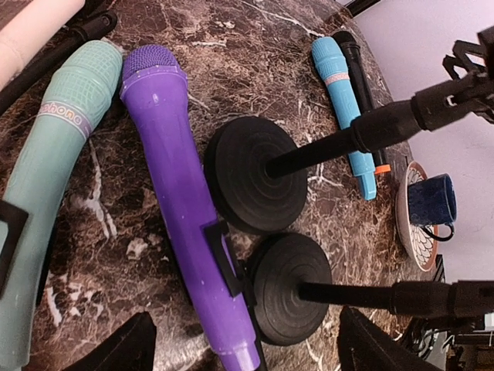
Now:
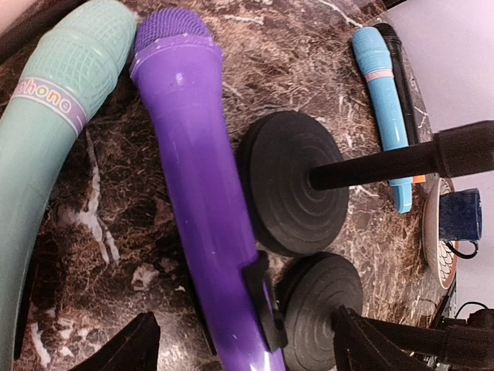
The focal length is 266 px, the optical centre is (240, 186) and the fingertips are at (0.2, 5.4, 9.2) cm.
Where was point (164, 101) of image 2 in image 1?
[144, 115]
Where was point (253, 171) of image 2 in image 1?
[218, 164]
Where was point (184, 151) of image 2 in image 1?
[160, 148]
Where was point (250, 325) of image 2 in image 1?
[214, 273]
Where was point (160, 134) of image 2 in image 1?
[143, 139]
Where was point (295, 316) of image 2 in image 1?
[262, 283]
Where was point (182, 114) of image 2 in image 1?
[158, 124]
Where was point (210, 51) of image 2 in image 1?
[176, 76]
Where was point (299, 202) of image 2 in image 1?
[258, 188]
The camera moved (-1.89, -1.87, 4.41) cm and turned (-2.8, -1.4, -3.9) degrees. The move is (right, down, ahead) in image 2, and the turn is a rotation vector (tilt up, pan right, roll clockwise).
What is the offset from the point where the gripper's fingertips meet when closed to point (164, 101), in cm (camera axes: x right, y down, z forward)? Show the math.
Match in image 1: (144, 115)
Lens distortion: small
Without the rotation = (144, 115) rotated by (2.8, 1.4, 3.9) degrees = (155, 95)
Parallax in x = 155 - 164 = -9 px, too small to triangulate
Depth by eye ~ 10.9 cm
Right of the camera ~ -3.4 cm
Down from the camera ~ -3.7 cm
From the fingertips = (right, down, depth) - fingertips = (-3.4, -3.7, 10.9) - (0.2, 5.4, 9.2) = (-3.6, -9.1, 1.7) cm
Between the fingers? no
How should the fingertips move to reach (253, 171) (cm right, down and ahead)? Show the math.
Match in image 1: (218, 164)
Lens distortion: small
Without the rotation = (218, 164) rotated by (2.8, 1.4, 3.9) degrees = (226, 150)
Parallax in x = 226 - 253 = -27 px
Pixels from centre = 226 - 240 = -14 px
Depth = (focal length * move right - pixels from centre * move ahead) / parallax = (266 * (-1.89) - (-14) * 4.41) / (-27) = (-502.74 - (-61.74)) / (-27) = -441 / (-27) = 16.3 cm
Right of the camera = (x - centre x) * depth / focal length = (253 - 240) * 16.3 / 266 = 0.8 cm
Down from the camera = (y - centre y) * depth / focal length = (171 - 186) * 16.3 / 266 = -0.9 cm
From the fingertips = (right, down, depth) - fingertips = (0.8, -0.9, 16.3) - (0.2, 5.4, 9.2) = (0.6, -6.3, 7.1) cm
Between the fingers? no
